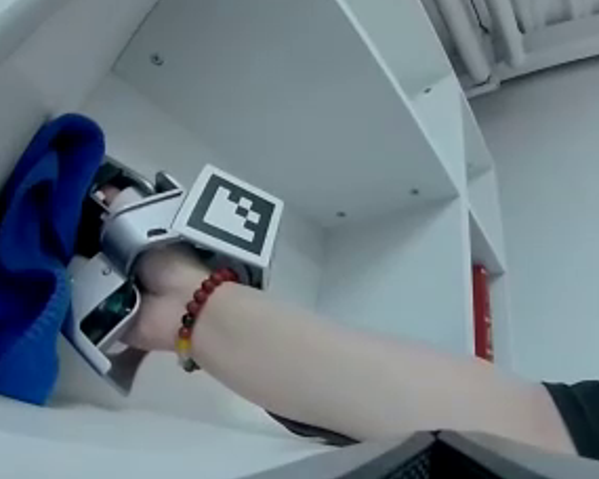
**Question:** Along the viewing direction, how far away is the surface at column 255, row 158? Reply in plain English.
**Answer:** The depth of the surface at column 255, row 158 is 430 mm.

**Question:** Nearer to camera: the surface at column 507, row 240, or the surface at column 518, row 141? Reply in plain English.
**Answer:** Depth-wise, of the surface at column 507, row 240 and the surface at column 518, row 141, the nearer is the surface at column 507, row 240.

**Question:** How long would a straight line from the surface at column 507, row 240 to the surface at column 301, row 267 be? Reply in plain English.
**Answer:** distance from the surface at column 507, row 240 to the surface at column 301, row 267 is roughly 798 mm

**Question:** camera to the surface at column 541, row 99 distance pls
Reply in plain English.
**Answer:** The range from the camera to the surface at column 541, row 99 is 1064 mm.

**Question:** dist the surface at column 255, row 158 to the surface at column 518, row 141? Reply in plain English.
**Answer:** Taking depth into account, the surface at column 255, row 158 and the surface at column 518, row 141 are 1139 mm apart.

**Question:** Need to know the nearer one: the surface at column 301, row 267 or the surface at column 310, row 156. Reply in plain English.
**Answer:** Out of the surface at column 301, row 267 and the surface at column 310, row 156, closest to the camera is the surface at column 310, row 156.

**Question:** Distance, the surface at column 177, row 110 to the surface at column 310, row 156? Reply in plain English.
**Answer:** A string stretched from the surface at column 177, row 110 to the surface at column 310, row 156 would measure 164 mm.

